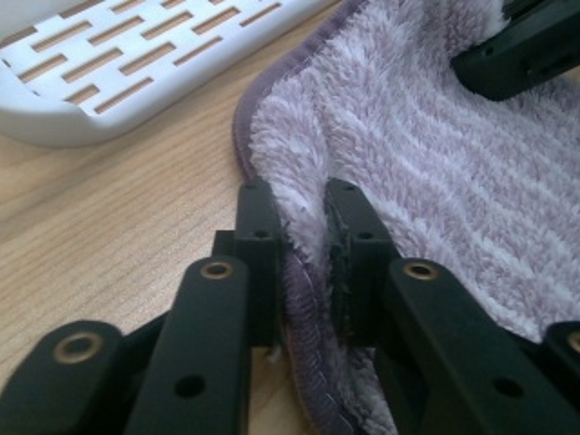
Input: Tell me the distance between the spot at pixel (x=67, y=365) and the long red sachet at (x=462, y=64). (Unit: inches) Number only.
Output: long red sachet not found
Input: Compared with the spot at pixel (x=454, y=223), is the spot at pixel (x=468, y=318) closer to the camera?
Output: yes
